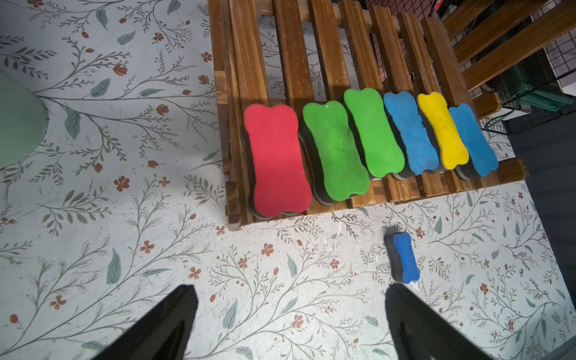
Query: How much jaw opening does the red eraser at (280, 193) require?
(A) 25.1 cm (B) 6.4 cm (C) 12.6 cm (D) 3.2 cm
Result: D
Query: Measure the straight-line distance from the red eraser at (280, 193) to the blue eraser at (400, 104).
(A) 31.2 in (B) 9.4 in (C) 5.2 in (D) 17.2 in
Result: C
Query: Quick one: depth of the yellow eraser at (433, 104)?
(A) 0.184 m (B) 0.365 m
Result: A
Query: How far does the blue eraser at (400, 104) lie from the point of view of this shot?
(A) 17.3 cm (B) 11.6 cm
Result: A
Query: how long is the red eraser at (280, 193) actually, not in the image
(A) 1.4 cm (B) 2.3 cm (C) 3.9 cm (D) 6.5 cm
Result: D
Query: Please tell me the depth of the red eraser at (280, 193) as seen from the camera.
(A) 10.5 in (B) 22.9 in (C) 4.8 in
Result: C
